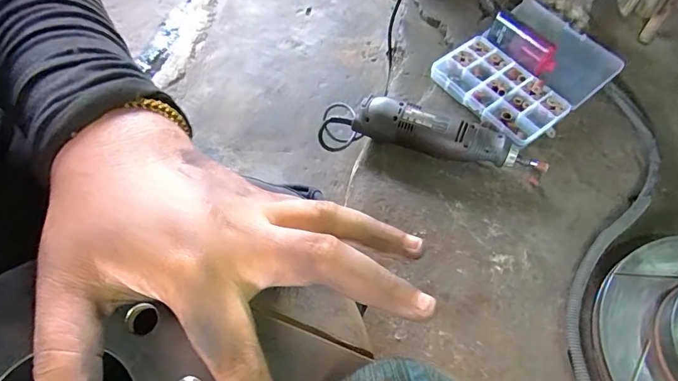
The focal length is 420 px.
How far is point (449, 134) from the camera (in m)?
0.498
